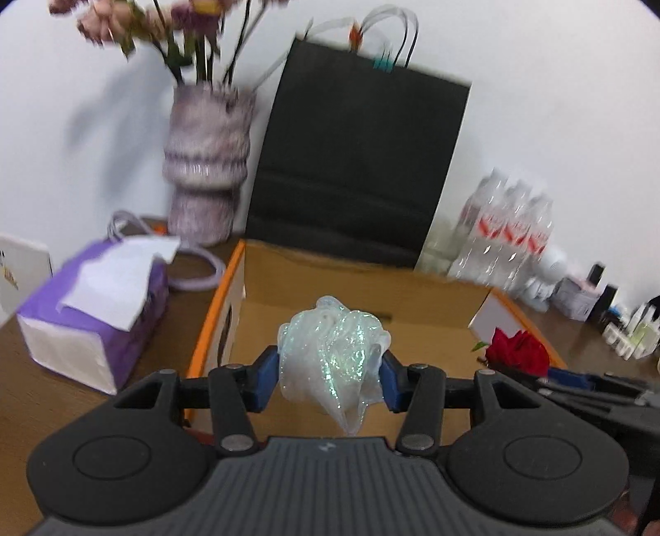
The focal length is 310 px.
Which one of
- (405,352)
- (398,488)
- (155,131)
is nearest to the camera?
(398,488)

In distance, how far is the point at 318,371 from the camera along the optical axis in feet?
0.409

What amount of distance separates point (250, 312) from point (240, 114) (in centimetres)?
26.9

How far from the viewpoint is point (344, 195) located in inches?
16.23

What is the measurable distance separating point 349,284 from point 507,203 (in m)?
0.368

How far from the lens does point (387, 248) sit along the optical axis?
0.445 meters

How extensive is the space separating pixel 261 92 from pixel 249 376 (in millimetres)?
473

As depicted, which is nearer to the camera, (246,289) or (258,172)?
(246,289)

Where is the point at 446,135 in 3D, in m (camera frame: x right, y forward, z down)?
(0.160, 0.363, -0.193)

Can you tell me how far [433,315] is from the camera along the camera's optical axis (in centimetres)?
38.5

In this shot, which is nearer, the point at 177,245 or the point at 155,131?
the point at 177,245

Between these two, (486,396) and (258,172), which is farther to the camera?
(258,172)

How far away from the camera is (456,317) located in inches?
15.40

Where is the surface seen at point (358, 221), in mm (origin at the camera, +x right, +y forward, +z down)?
(42, 428, -79)

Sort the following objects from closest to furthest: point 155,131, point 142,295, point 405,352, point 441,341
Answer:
point 142,295 < point 405,352 < point 441,341 < point 155,131

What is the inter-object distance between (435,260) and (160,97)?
1.918 feet

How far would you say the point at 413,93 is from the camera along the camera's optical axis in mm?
350

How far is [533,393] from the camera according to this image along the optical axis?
0.074m

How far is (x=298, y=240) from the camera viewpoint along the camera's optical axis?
43.6cm

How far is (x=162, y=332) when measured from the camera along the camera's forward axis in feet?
0.894

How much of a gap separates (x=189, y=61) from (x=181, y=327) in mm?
345

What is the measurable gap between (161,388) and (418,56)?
1.829 feet

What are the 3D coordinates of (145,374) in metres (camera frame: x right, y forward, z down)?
(-0.158, 0.224, 0.084)
